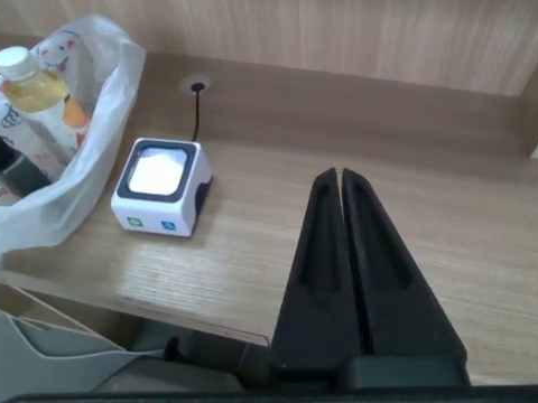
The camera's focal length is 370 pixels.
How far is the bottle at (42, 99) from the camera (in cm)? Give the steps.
Actual span ≈ 6.4 cm
Edges: (22, 116), (64, 82)
Apparent span = sqrt((64 - 22)^2 + (116 - 82)^2) = 54 px
Depth = focal length * actual span / apparent span = 370 * 6.4 / 54 = 43.9 cm
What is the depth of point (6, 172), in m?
0.42
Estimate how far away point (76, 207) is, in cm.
46.0
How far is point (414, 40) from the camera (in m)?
0.56
